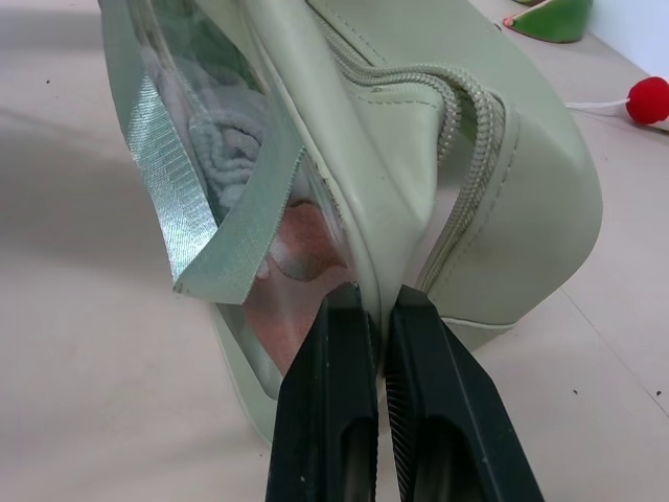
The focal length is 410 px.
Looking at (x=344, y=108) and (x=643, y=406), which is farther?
(x=643, y=406)

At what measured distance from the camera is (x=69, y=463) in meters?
0.159

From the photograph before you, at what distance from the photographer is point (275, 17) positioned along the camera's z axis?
0.092 metres

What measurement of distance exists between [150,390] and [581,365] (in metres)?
0.224

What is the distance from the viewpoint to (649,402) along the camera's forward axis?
0.222 meters

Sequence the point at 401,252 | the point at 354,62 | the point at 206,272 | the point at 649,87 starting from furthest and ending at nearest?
the point at 649,87 → the point at 206,272 → the point at 354,62 → the point at 401,252

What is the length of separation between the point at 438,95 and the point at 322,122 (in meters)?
0.030

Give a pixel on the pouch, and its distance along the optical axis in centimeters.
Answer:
(503, 198), 10.3 centimeters

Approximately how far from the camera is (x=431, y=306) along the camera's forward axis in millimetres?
77

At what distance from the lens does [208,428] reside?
0.176m

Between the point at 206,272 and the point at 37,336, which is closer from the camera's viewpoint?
the point at 206,272

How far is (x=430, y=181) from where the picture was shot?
0.296 ft

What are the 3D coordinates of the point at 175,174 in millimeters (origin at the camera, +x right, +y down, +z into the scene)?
(-57, -29, 150)

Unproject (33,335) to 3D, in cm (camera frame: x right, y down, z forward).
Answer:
(-13.5, 3.7, 18.6)

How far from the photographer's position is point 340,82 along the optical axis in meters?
0.093

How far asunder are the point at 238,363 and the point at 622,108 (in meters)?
0.476

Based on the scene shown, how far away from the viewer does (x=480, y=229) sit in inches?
4.20

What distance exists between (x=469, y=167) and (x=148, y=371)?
16.3 centimetres
